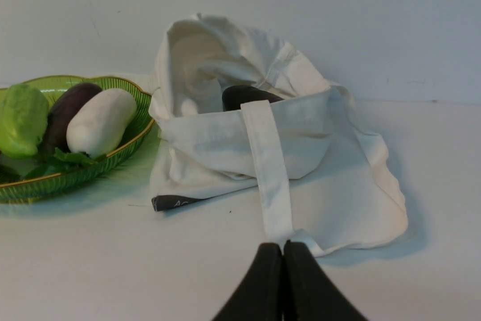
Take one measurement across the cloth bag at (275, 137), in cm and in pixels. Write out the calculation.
Real size ≈ 24.6 cm
Edge pixels: (150, 102), (388, 170)
Apparent size = sqrt((388 - 150)^2 + (170 - 102)^2) = 248 px
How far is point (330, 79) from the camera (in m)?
0.55
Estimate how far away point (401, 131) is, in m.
0.49
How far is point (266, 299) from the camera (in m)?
0.07
